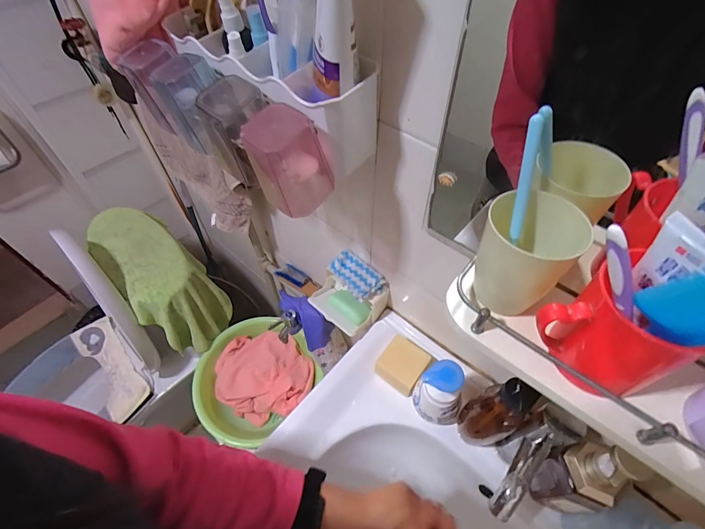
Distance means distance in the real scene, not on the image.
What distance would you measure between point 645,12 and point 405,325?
0.608 meters

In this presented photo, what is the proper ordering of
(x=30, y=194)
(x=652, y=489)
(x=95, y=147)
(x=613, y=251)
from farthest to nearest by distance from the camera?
1. (x=30, y=194)
2. (x=95, y=147)
3. (x=652, y=489)
4. (x=613, y=251)

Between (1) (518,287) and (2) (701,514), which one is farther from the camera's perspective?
(2) (701,514)

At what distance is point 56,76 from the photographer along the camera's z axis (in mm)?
946

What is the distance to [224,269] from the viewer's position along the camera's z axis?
1497mm

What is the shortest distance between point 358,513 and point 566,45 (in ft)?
2.411

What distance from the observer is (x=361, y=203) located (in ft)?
1.759

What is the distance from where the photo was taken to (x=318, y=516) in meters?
0.377

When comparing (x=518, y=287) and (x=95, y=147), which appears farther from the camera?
(x=95, y=147)

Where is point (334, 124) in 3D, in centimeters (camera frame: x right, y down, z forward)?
(-1.9, -14.8, 38.0)

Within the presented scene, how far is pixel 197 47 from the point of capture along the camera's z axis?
0.434 meters

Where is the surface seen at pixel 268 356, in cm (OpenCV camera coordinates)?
(-23.7, 26.2, 101.9)

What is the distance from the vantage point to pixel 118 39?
46.0cm

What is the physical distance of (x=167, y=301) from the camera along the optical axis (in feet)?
2.819

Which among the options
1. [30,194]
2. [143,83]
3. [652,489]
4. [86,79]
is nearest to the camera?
[143,83]

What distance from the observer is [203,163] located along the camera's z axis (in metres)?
0.703

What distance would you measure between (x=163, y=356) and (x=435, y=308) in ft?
2.715

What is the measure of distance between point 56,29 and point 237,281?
92.5 cm

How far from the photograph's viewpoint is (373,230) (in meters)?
0.578

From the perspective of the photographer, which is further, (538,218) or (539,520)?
(539,520)

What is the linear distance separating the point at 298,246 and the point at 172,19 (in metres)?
0.531

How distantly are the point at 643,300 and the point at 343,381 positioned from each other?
0.499 m

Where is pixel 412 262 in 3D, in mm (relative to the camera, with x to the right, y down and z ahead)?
(98, -4, 590)
